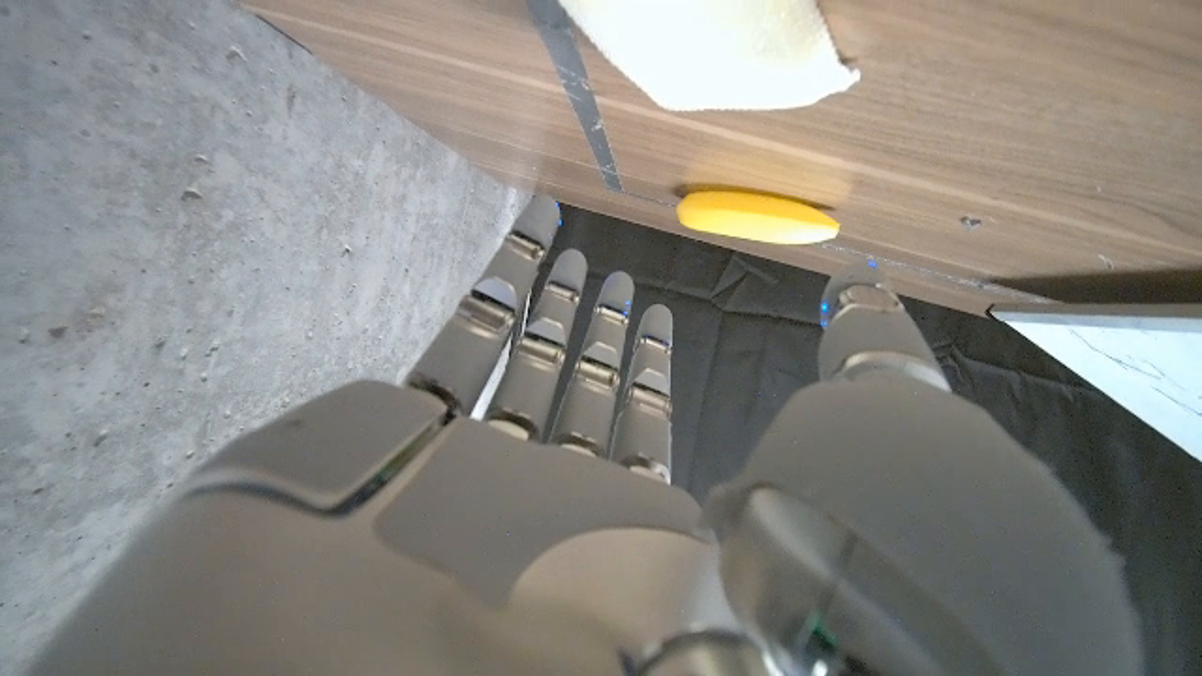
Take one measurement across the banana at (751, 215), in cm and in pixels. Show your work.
True size ≈ 13.8 cm
Edges: (679, 204), (838, 230)
Size in the image = √((838 - 679)² + (230 - 204)²) = 161 px
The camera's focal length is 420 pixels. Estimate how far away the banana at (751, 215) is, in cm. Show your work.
Depth = focal length · true size / size in the image = 420 · 13.8 / 161 = 36.0 cm
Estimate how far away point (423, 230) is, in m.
0.522
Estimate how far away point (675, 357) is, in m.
0.805
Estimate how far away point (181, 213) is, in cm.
25.6
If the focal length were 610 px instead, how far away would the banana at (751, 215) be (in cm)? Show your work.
Depth = focal length · true size / size in the image = 610 · 13.8 / 161 = 52.3 cm
